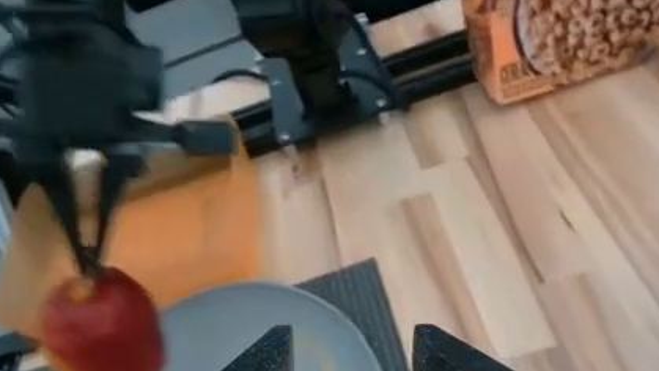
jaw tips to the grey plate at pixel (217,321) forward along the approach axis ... 30.1 cm
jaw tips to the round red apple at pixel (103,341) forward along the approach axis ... 18.0 cm
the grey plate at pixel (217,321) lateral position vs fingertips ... 9.2 cm left
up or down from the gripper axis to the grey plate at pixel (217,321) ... Down
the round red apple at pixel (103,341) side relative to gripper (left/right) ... Left
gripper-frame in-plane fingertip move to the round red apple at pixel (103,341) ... 13.9 cm left, 10.5 cm down
